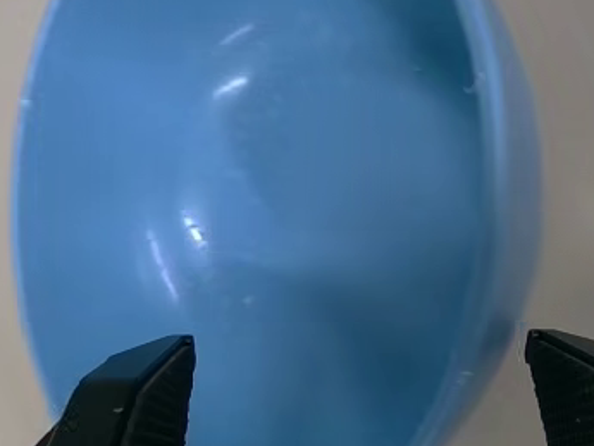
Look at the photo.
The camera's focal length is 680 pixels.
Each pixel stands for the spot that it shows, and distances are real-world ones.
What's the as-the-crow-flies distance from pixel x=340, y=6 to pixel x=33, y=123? Roughly 82 millimeters.
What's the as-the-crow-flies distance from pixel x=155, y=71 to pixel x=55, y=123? Roughly 30 millimeters.
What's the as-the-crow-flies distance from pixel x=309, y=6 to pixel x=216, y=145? Roughly 46 millimeters.
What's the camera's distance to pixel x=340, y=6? 164 millimeters or so.
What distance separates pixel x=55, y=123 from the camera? Its depth is about 181 millimeters.
